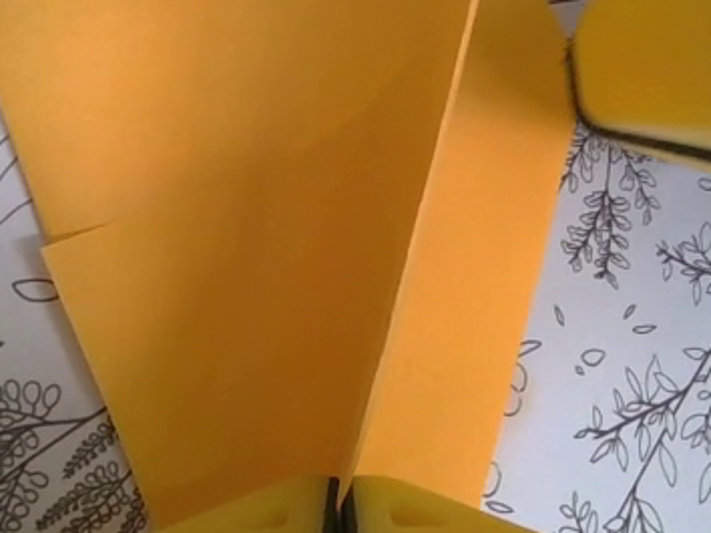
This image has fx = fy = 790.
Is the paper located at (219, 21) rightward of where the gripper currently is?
no
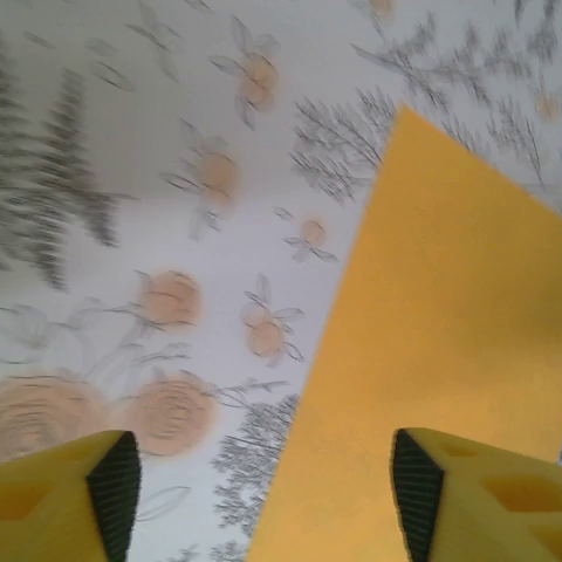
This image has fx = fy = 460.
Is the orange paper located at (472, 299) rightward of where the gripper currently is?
yes
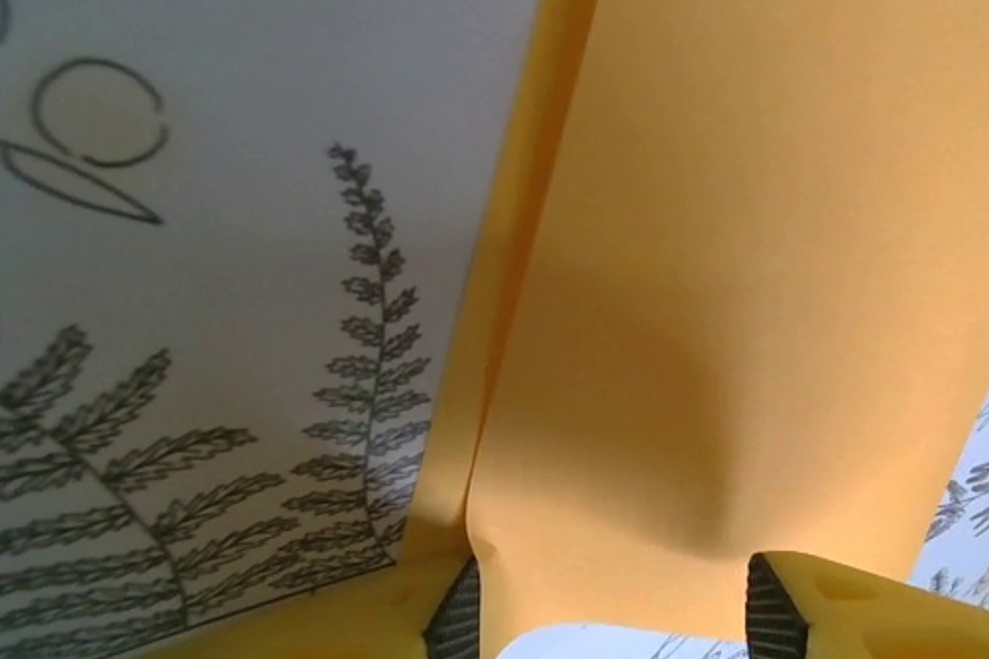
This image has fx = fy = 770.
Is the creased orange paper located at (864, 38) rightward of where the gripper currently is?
yes
